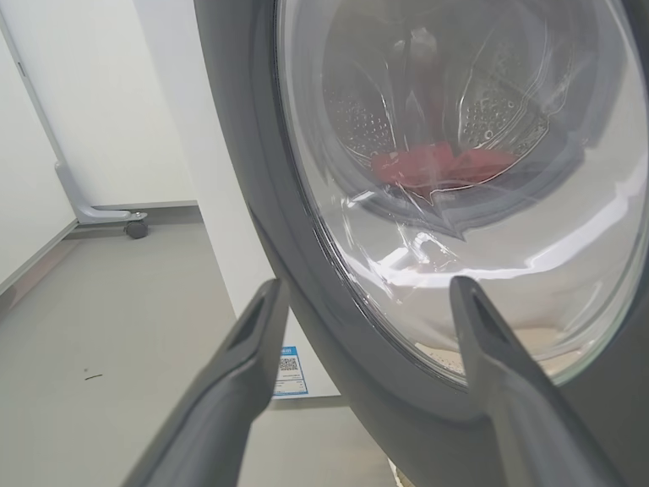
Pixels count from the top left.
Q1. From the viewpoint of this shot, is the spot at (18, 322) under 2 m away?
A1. Yes

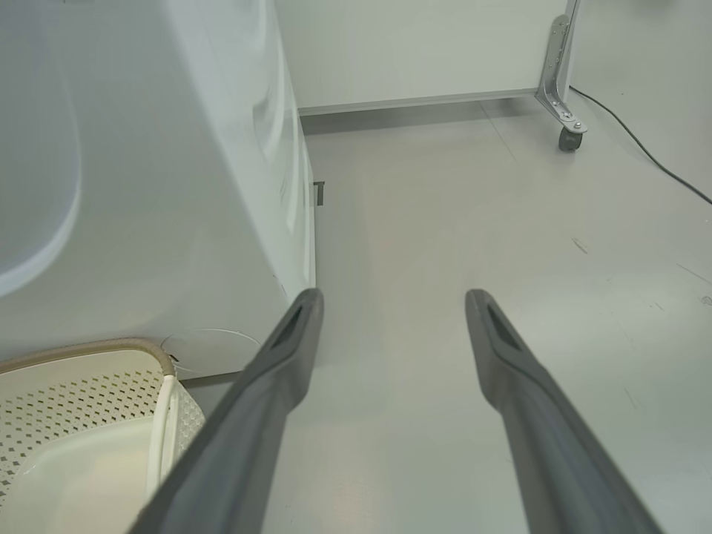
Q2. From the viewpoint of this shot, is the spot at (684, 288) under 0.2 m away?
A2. No

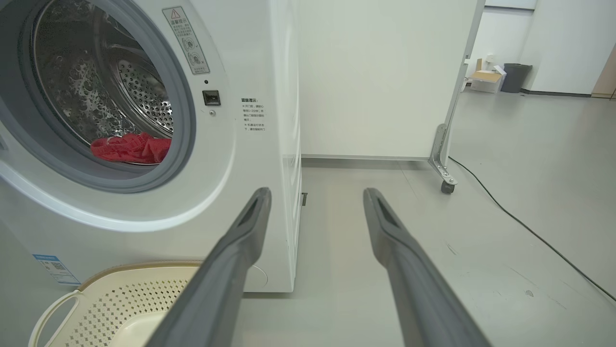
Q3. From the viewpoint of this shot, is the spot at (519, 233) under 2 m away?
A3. Yes

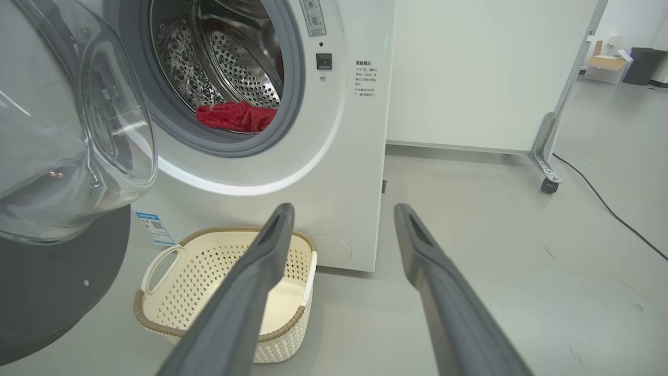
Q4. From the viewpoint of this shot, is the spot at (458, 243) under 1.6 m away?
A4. Yes

